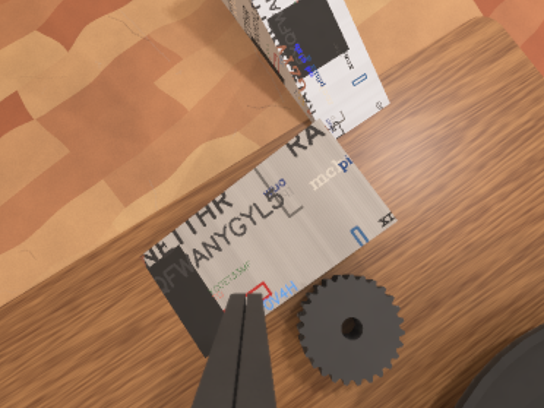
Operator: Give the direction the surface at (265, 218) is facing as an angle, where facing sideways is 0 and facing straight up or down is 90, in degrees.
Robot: 74
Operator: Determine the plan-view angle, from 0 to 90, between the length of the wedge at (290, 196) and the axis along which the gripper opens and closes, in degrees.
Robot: 34
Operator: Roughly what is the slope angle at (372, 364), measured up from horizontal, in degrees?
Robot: 0
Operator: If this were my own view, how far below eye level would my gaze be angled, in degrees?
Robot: 81
